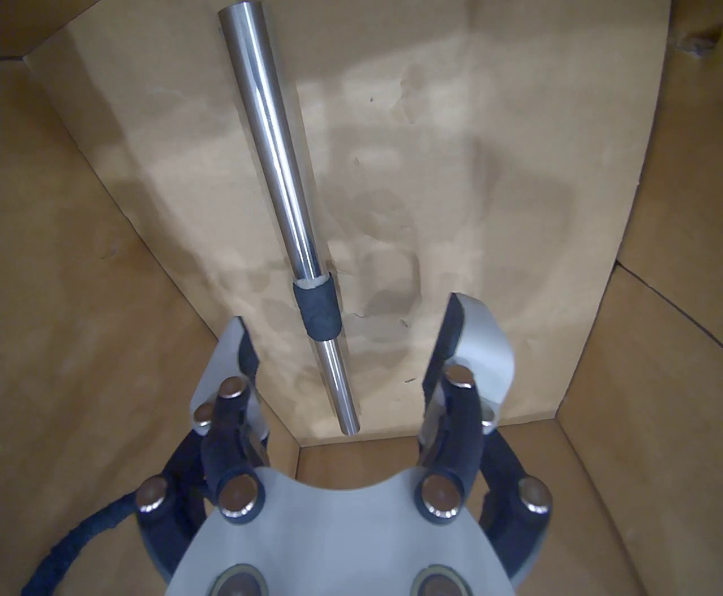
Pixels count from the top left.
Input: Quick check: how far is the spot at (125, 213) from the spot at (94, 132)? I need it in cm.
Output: Estimated: 3.6 cm.
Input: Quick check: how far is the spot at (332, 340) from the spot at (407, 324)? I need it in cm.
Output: Estimated: 4.5 cm.
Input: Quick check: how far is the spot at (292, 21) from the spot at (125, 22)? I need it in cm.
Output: Estimated: 5.9 cm.
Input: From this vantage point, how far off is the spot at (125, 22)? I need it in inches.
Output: It's about 3.2 in away.
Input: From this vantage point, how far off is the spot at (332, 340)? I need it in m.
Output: Estimated at 0.153 m.
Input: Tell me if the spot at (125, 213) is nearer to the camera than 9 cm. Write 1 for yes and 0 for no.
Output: 0
